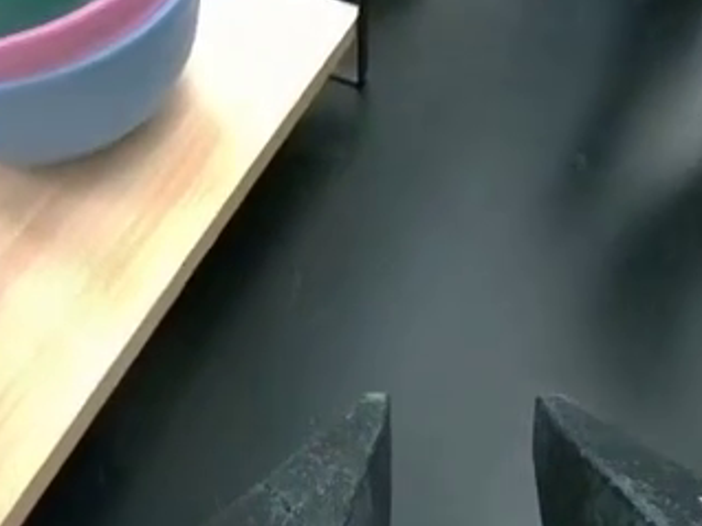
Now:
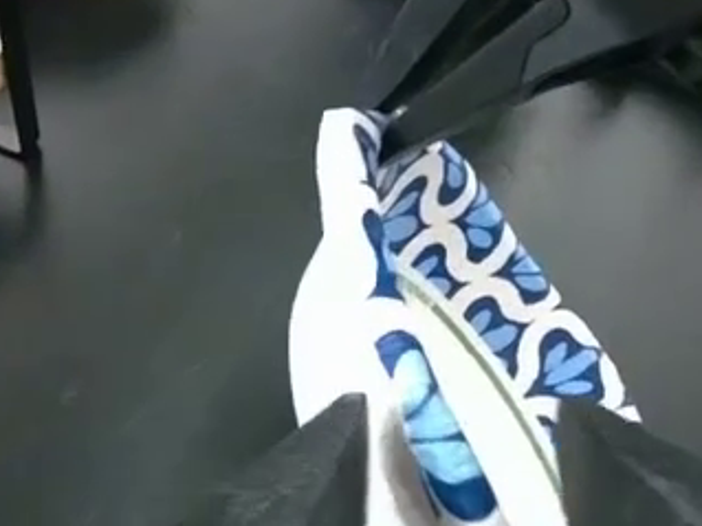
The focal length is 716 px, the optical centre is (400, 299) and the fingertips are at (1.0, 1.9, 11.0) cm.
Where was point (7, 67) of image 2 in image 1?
[358, 26]
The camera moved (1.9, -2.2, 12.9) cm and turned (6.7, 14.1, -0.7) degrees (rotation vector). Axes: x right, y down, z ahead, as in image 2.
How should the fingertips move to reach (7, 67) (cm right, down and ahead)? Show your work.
In image 1: (358, 26)
Lens distortion: small
With the camera's turn undone = (358, 26) rotated by (-6.7, -14.1, 0.7) degrees = (183, 107)
Disparity in x = 183 − 7 = 176 px
Pixels from centre = 183 − 400 = -217 px
Depth = (focal length × move right − pixels from centre × move ahead) ÷ disparity = (716 × 1.9 − (-217) × 12.9) ÷ 176 = (1360.4 − (-2799.3)) ÷ 176 = 4159.7 ÷ 176 = 23.6 cm
Right of the camera ≈ -13.1 cm
Down from the camera ≈ -7.8 cm
Offset = (right, down, depth) − fingertips = (-13.1, -7.8, 23.6) − (1.0, 1.9, 11.0) = (-14.1, -9.7, 12.6) cm
Would closing now pinch that exact spot? no
